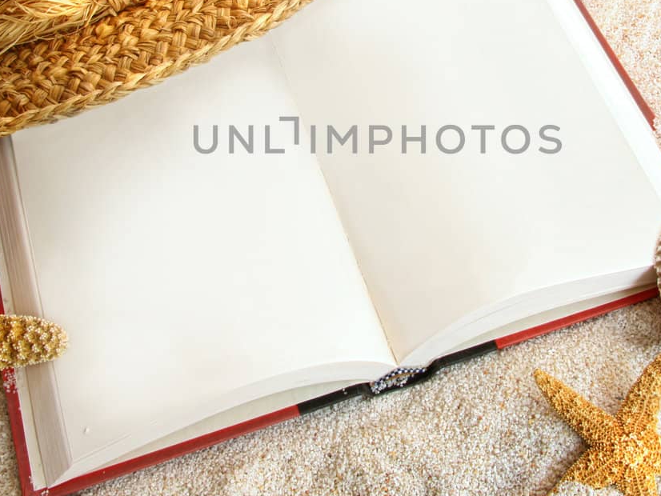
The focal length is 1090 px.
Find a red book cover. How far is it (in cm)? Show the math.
Location: (299, 409)
Endpoints: (18, 445), (653, 122)
Apparent span = √((653 - 18)² + (445 - 122)²) = 712 px
Actual span ≈ 32.7 cm
Distance from the camera = focal length × actual span / apparent span = 1090 × 32.7 / 712 = 50.1 cm
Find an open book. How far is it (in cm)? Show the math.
Location: (325, 210)
Endpoints: (7, 378), (617, 71)
Apparent span = √((617 - 7)² + (378 - 71)²) = 683 px
Actual span ≈ 33.1 cm
Distance from the camera = focal length × actual span / apparent span = 1090 × 33.1 / 683 = 52.8 cm
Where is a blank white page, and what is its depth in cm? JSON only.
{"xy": [467, 76], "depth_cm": 56.1}
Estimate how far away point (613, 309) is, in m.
0.538
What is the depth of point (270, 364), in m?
0.484
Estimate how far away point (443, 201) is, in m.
0.521
